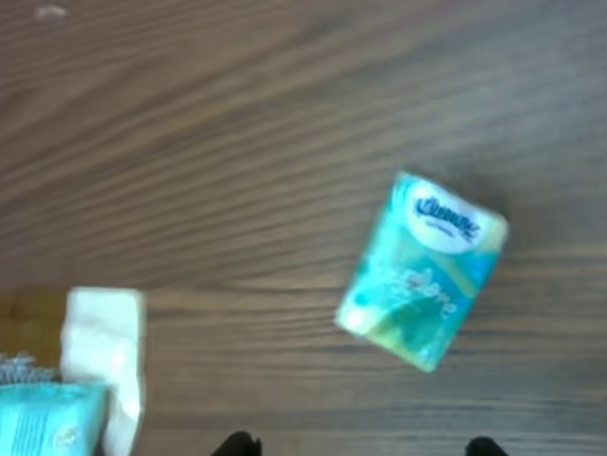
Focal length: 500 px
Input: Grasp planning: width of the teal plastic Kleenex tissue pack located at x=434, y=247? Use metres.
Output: About 0.049 metres across.
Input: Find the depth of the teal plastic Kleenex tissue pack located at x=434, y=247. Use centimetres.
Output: Roughly 20.6 centimetres.
